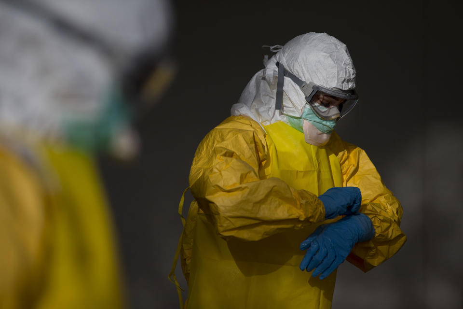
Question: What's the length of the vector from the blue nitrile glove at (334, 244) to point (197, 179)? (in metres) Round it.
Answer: Looks like 0.45 metres.

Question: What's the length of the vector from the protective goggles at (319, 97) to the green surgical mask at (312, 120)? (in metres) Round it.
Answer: Looks like 0.07 metres.

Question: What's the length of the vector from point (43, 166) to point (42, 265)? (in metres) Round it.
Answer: Looks like 0.19 metres.

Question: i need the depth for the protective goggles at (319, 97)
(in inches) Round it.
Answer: 92 inches from the camera.

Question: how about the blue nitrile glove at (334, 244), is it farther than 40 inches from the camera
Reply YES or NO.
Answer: YES

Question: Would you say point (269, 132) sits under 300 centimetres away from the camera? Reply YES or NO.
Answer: YES

